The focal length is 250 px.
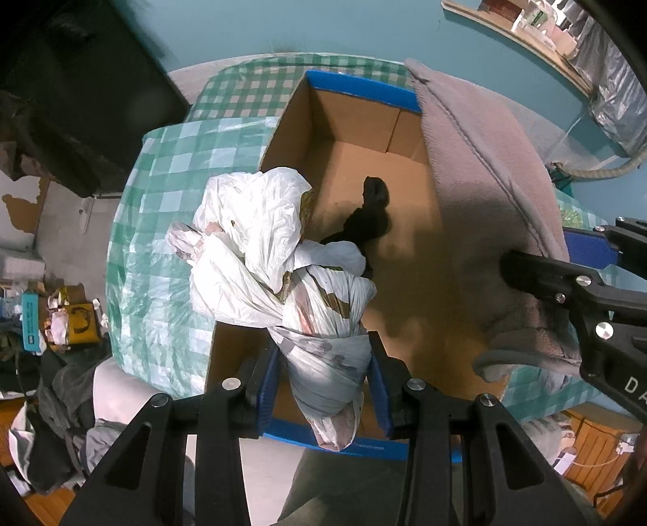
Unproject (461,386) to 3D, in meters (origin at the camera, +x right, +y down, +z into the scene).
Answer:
(0.139, 0.113, 0.201)

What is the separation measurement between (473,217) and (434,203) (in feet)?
0.623

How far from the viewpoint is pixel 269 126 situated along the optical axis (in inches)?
11.17

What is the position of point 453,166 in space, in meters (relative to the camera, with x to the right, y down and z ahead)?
(0.063, -0.051, 0.099)

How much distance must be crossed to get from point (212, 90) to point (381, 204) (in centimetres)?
84.0

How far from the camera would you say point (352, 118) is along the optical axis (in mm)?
231

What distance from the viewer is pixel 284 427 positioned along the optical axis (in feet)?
0.525

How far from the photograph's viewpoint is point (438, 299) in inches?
10.29

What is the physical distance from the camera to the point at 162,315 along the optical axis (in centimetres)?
26.8

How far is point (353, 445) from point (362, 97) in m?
0.301

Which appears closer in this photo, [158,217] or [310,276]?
[310,276]

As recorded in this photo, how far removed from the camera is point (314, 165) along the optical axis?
27.8 centimetres

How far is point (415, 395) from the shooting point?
0.070 metres

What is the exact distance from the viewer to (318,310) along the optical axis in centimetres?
9.9

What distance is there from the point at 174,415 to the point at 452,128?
16.7 cm

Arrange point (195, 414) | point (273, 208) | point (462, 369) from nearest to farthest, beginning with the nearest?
1. point (195, 414)
2. point (273, 208)
3. point (462, 369)

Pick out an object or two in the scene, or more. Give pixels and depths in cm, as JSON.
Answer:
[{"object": "cardboard box", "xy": [364, 134], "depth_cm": 25.3}, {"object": "checked tablecloth", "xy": [162, 251], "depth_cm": 27.6}]

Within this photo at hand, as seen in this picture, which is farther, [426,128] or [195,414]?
[426,128]
